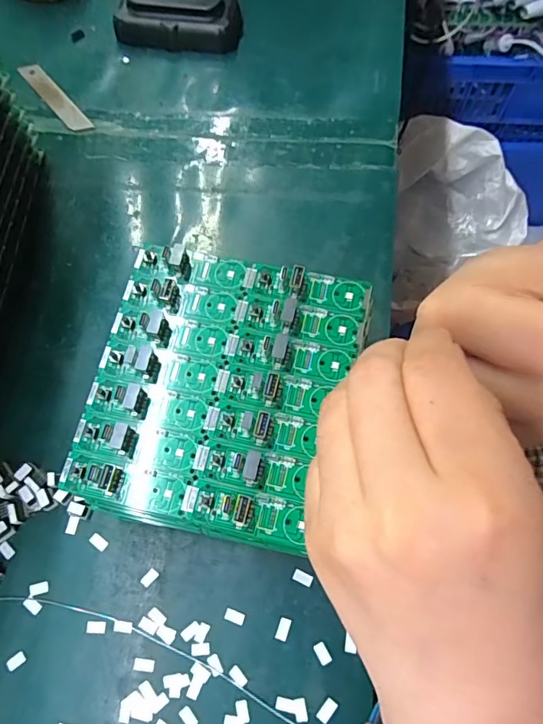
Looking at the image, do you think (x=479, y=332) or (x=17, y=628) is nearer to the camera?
(x=479, y=332)

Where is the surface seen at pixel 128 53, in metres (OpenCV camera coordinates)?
(-0.128, -0.267, 0.459)

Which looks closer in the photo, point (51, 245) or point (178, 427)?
point (178, 427)

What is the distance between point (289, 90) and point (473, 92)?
69.6 centimetres

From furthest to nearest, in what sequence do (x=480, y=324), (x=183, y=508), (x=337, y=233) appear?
(x=337, y=233), (x=183, y=508), (x=480, y=324)

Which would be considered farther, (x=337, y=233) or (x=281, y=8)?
(x=281, y=8)

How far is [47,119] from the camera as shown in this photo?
1.421 ft

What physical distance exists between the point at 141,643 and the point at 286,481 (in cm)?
14.0

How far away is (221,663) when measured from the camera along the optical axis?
0.265m

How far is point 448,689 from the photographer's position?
4.99 inches

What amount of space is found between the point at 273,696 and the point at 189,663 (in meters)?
0.052

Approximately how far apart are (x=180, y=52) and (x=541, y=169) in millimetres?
894

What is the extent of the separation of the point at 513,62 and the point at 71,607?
105.4 cm

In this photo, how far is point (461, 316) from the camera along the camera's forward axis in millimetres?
163

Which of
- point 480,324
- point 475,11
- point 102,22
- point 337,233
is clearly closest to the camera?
point 480,324

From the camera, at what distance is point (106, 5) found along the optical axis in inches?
18.69

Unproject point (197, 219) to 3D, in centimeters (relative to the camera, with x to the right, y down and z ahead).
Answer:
(-5.9, -10.7, 39.2)

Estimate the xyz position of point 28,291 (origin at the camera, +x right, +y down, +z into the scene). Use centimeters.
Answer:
(-18.6, -5.0, 37.3)

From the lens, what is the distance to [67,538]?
0.296 m

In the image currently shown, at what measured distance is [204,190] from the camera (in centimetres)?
40.1

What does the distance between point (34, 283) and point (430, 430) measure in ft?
1.135

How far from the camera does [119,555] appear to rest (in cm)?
29.2

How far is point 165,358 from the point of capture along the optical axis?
0.269 metres
